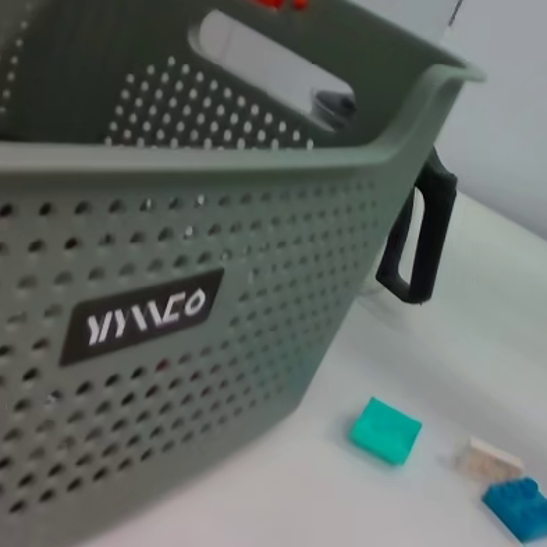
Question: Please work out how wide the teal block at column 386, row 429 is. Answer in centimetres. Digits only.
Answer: 3.2

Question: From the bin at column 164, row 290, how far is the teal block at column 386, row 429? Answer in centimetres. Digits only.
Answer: 21.2

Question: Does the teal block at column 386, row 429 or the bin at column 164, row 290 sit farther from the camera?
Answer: teal block

